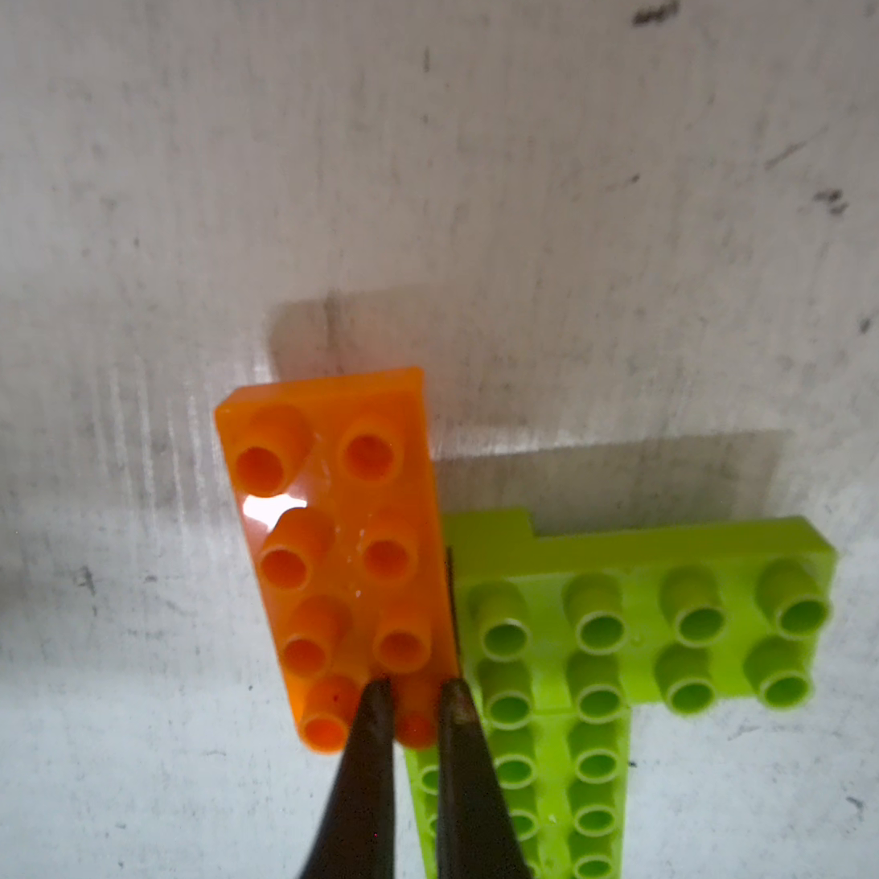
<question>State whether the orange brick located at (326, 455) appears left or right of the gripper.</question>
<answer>left</answer>
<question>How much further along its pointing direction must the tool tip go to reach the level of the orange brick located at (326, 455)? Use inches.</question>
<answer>0.4 in</answer>
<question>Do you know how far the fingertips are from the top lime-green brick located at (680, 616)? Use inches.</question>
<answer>1.9 in</answer>
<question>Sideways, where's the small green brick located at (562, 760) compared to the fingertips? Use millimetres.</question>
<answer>right by 31 mm</answer>
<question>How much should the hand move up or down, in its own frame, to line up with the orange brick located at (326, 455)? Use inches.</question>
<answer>up by 1.8 in</answer>
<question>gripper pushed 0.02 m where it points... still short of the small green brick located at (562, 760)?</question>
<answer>no</answer>
